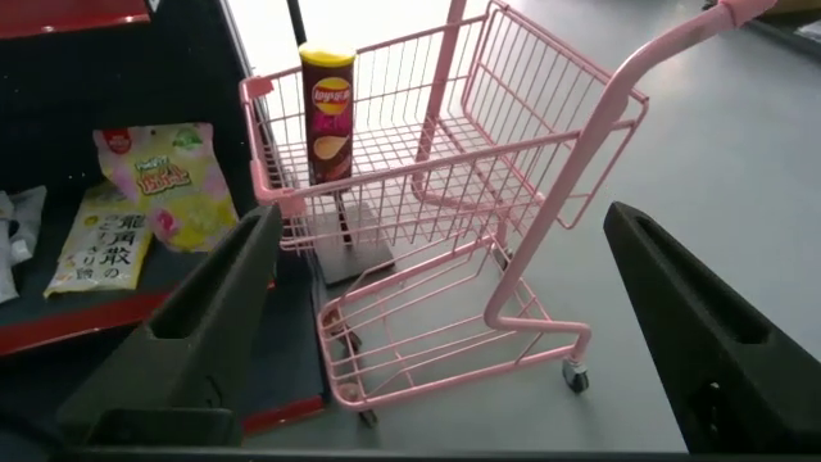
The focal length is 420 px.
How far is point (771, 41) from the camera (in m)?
2.297
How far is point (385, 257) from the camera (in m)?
1.309
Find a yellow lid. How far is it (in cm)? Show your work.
Position in the image: (326, 57)
Opposite edges: (300, 52), (354, 60)
Size in the image = sqrt((354 - 300)**2 + (60 - 52)**2) = 55 px
Physical size ~ 6.5 cm
Distance from the camera = focal length * physical size / size in the image = 420 * 6.5 / 55 = 49.6 cm
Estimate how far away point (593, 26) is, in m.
2.681
